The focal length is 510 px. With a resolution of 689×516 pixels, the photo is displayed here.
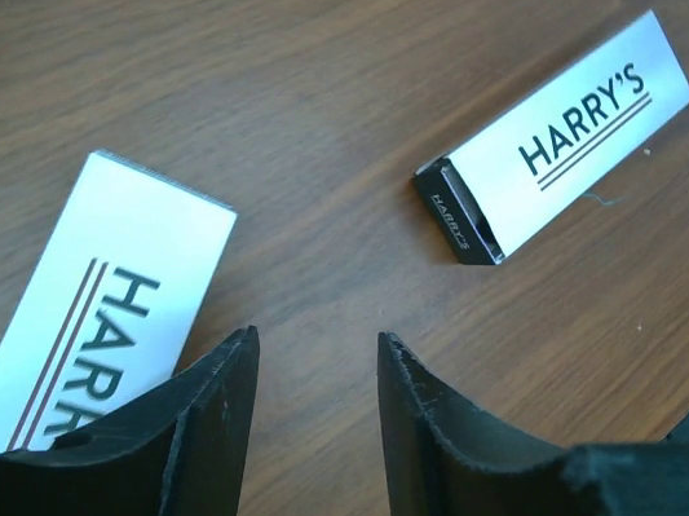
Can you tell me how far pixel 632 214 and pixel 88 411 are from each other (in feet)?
1.029

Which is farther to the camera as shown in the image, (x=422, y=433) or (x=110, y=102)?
(x=110, y=102)

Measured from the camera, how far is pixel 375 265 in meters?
0.250

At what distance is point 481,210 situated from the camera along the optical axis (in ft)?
0.773

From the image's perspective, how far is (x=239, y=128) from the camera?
0.229 metres

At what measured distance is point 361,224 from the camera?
0.248 meters

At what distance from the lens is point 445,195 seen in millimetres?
239

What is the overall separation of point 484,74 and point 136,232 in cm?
20.2

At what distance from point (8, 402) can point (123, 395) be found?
0.035 metres

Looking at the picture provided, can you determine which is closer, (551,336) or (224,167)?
(224,167)

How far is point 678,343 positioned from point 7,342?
366 millimetres

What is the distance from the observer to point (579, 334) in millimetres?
294

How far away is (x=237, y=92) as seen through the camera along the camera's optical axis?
22.9cm

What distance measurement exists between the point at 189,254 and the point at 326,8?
143mm

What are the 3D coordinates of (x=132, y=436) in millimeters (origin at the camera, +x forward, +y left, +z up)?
(73, 31, -26)

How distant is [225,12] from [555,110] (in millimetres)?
165

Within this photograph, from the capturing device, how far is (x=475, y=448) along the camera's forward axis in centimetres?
6.9

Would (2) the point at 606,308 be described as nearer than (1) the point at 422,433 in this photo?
No

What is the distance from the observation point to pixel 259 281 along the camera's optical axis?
23.0cm

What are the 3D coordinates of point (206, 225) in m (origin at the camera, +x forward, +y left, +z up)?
(0.188, 0.052, 0.012)

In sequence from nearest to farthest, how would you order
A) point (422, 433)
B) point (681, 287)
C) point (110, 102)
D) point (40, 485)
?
1. point (40, 485)
2. point (422, 433)
3. point (110, 102)
4. point (681, 287)

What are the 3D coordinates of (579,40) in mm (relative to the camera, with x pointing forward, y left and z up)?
(302, -142, 131)

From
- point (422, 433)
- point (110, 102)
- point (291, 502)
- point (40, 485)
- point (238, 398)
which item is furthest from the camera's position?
point (291, 502)
